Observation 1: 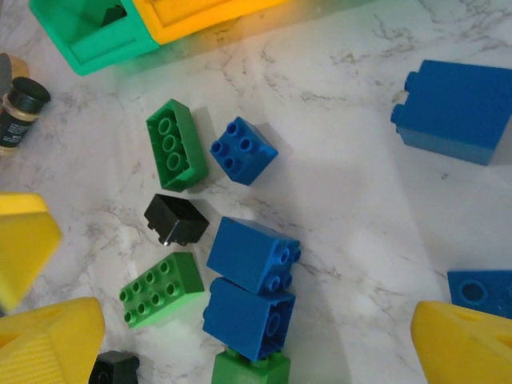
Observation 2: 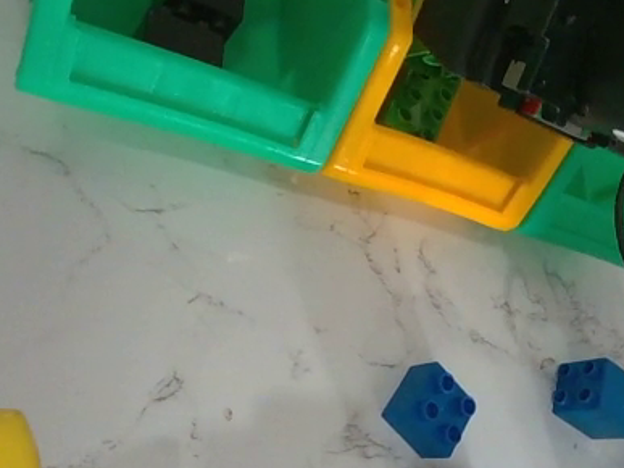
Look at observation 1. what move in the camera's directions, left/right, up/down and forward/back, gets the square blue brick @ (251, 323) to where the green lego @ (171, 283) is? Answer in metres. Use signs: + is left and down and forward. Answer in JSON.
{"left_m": 0.054, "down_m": -0.008, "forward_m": 0.046}
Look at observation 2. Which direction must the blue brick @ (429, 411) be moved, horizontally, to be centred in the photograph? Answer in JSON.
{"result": "left"}
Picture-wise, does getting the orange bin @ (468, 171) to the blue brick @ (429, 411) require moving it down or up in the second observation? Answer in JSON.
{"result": "down"}
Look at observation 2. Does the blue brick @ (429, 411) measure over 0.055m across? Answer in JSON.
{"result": false}
